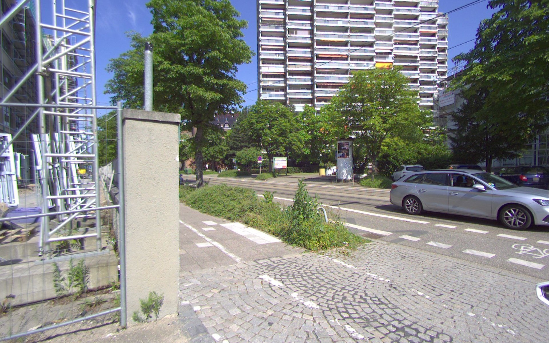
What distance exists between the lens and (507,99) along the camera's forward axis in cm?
1447

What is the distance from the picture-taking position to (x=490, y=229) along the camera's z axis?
6842 mm

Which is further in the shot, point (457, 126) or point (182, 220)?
point (457, 126)

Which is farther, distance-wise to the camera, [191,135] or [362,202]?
[191,135]

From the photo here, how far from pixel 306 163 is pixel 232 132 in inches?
756

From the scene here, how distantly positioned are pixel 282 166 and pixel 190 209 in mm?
41008

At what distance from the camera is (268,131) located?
124 ft

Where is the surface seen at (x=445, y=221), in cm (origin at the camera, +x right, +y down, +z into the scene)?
(472, 128, 788)

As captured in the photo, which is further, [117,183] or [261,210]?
[261,210]

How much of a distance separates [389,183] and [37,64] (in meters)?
9.57

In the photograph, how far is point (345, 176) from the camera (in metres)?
27.4

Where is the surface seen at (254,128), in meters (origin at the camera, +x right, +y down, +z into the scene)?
(-3.05, -5.97, 38.45)

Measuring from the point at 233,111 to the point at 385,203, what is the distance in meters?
8.31

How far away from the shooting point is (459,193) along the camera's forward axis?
26.1ft

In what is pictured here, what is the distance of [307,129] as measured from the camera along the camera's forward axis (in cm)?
5225

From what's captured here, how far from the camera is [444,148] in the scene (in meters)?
28.0

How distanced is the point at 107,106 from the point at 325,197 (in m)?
11.8

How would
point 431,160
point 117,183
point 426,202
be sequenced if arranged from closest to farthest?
point 117,183 → point 426,202 → point 431,160

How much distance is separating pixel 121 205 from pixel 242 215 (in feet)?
19.6

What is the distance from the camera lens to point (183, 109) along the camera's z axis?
43.9 feet

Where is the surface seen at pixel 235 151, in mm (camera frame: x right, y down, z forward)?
(-8464, -4420, 57791)

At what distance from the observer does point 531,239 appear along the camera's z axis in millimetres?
5850

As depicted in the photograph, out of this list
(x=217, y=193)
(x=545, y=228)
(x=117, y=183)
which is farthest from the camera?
(x=217, y=193)
